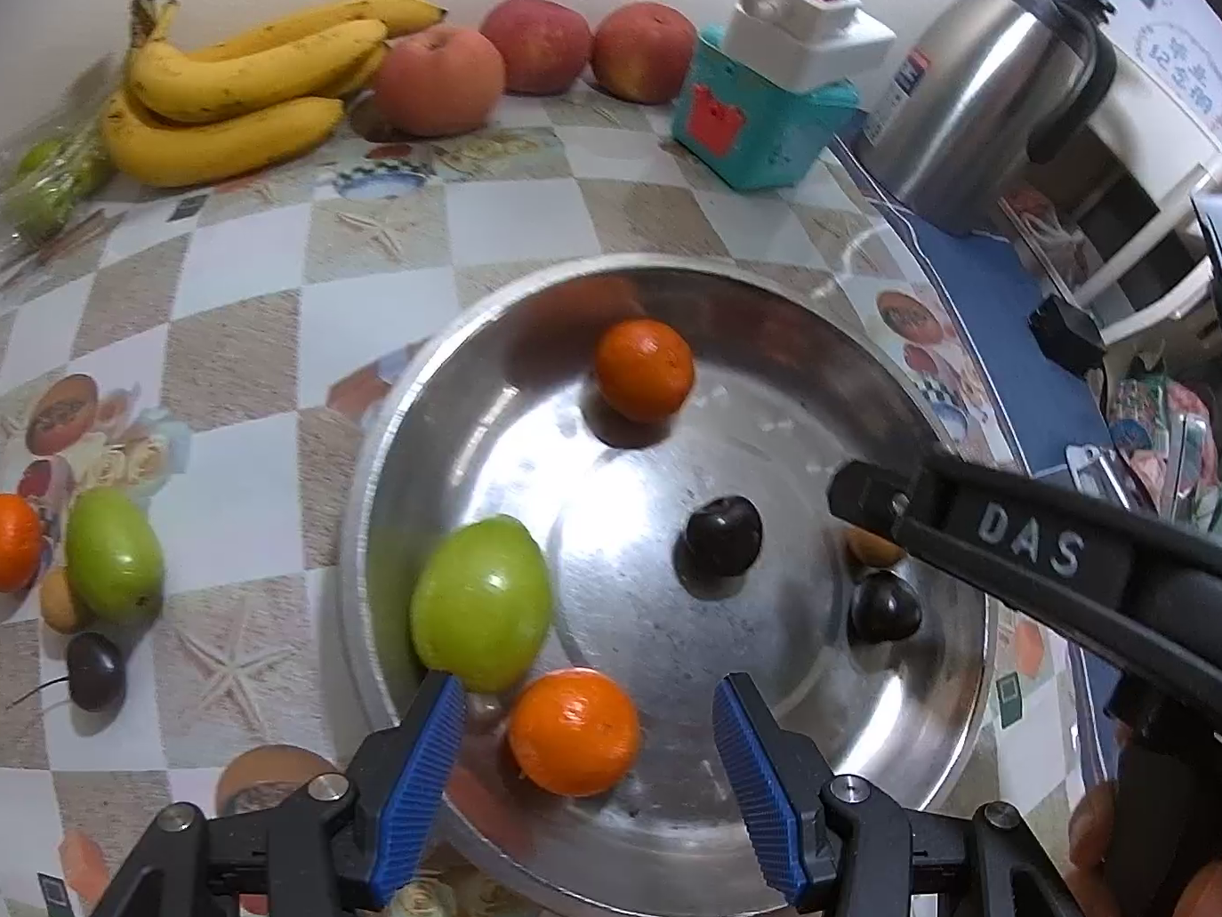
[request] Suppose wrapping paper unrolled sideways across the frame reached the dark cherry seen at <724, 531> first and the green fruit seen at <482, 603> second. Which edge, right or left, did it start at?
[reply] right
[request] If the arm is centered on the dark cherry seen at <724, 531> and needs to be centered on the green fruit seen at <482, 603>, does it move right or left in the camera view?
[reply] left
